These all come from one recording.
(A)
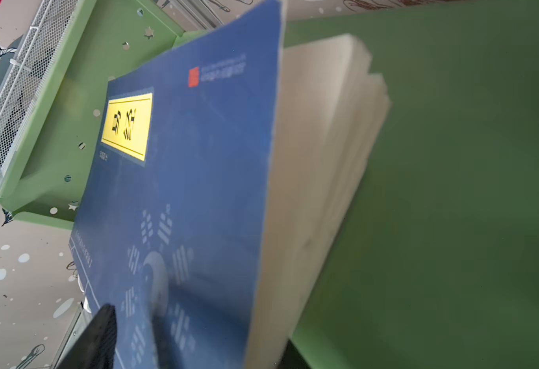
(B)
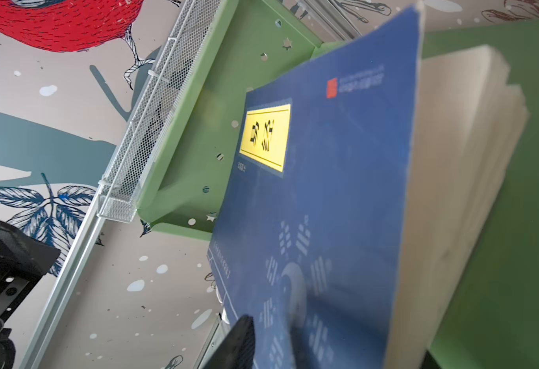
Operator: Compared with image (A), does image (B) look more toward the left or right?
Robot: left
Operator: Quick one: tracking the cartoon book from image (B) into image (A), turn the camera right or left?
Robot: left
